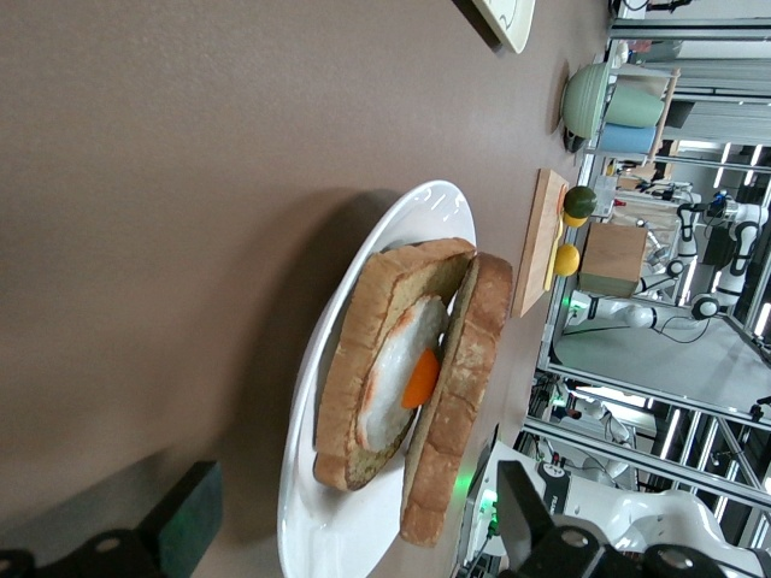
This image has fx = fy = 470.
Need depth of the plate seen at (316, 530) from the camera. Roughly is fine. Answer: 223 mm
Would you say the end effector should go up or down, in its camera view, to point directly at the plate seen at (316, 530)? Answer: down
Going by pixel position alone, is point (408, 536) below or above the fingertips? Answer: below
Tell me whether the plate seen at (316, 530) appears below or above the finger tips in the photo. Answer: below
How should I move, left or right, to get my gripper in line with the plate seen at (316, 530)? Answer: left
